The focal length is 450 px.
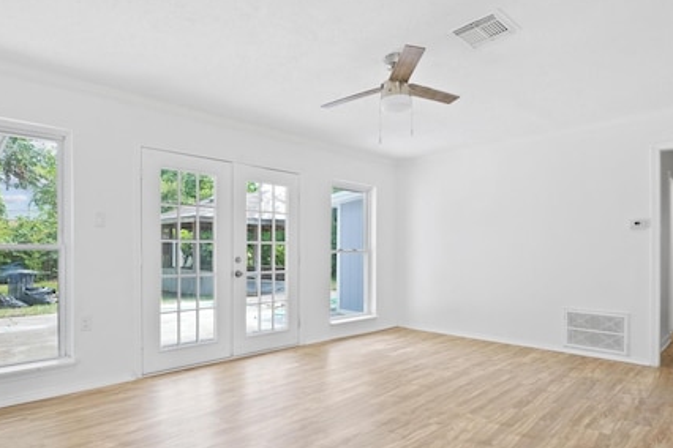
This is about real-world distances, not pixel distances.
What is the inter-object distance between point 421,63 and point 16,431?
375cm

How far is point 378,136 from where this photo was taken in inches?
217

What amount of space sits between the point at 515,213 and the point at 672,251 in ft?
7.35

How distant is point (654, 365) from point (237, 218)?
4.51 m

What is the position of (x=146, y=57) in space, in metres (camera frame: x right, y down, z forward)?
(-1.39, -1.19, 3.32)

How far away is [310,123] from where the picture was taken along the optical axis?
496 centimetres

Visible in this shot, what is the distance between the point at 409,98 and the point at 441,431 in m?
2.24

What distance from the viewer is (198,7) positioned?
105 inches

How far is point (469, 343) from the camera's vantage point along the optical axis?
18.3ft

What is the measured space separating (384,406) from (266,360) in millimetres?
1743

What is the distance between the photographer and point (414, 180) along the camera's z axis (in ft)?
21.9

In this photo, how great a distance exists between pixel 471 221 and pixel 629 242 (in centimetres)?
179

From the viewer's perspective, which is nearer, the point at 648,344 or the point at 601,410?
the point at 601,410

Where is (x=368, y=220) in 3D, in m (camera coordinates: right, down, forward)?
(0.47, -0.03, 6.58)

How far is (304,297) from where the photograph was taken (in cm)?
542

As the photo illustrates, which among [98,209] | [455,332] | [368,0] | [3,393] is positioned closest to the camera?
[368,0]

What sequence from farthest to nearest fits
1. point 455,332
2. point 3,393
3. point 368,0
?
point 455,332
point 3,393
point 368,0

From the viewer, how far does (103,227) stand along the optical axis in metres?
3.80

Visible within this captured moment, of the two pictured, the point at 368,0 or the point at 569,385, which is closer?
the point at 368,0

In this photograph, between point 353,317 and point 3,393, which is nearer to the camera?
point 3,393

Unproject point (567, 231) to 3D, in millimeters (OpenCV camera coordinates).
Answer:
(2621, 103, 5186)

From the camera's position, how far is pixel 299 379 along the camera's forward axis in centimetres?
393

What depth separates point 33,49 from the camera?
10.4 feet
